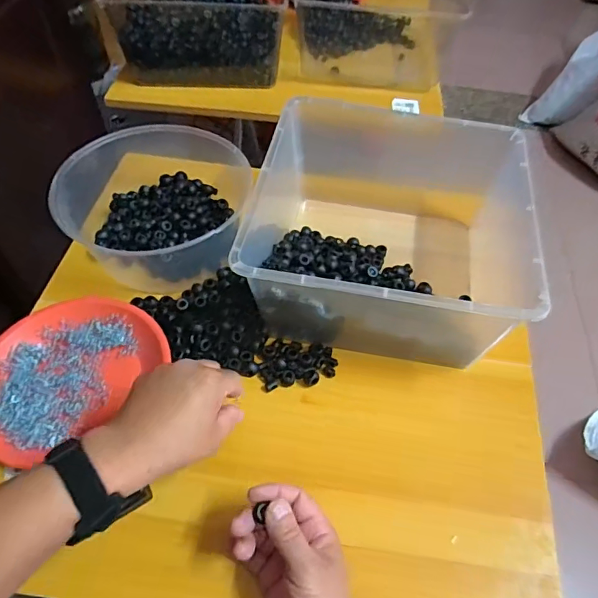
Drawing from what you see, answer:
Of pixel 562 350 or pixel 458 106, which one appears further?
pixel 458 106

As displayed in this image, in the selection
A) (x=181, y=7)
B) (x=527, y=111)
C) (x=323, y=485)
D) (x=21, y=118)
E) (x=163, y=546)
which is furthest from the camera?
(x=527, y=111)

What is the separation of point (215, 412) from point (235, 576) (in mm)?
151

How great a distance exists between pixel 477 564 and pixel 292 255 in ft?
1.26

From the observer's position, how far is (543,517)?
0.45m

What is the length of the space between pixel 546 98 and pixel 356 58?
3.017 feet

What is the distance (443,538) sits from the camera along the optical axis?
48.8cm

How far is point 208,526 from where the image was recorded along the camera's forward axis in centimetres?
43.8

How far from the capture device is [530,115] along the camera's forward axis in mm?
1568

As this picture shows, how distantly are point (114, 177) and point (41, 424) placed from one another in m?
0.39

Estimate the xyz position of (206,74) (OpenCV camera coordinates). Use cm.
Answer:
(-15.6, -38.0, 83.2)

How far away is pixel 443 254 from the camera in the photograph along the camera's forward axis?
2.114 feet

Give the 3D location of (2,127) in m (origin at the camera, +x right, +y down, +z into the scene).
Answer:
(-0.409, -0.236, 0.688)

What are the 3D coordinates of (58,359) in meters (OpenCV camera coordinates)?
(-0.267, 0.069, 0.536)

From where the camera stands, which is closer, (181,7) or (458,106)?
(181,7)

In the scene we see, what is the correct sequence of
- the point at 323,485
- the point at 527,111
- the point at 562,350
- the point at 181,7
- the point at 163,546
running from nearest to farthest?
the point at 163,546, the point at 323,485, the point at 181,7, the point at 562,350, the point at 527,111

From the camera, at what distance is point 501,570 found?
0.44 m

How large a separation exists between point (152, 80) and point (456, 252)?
0.58m

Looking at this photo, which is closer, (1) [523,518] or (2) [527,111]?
(1) [523,518]

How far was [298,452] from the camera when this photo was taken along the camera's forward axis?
561 millimetres

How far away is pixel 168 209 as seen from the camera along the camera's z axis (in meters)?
0.65

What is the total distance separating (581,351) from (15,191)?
1169mm

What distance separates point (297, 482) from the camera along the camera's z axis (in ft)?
1.81
